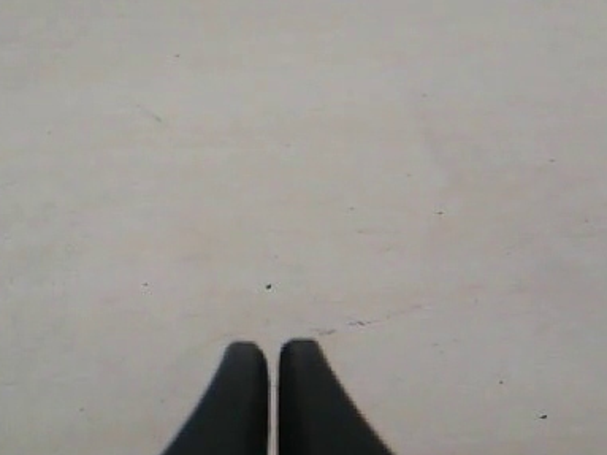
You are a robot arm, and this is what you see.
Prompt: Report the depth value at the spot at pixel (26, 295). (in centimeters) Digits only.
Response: 37

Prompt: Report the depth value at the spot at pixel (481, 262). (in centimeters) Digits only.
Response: 38

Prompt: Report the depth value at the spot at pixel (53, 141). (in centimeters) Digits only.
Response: 47

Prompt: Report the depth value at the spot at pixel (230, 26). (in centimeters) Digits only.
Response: 59

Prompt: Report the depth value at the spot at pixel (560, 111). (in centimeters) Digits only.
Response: 48

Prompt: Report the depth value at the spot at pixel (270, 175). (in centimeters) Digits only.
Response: 44

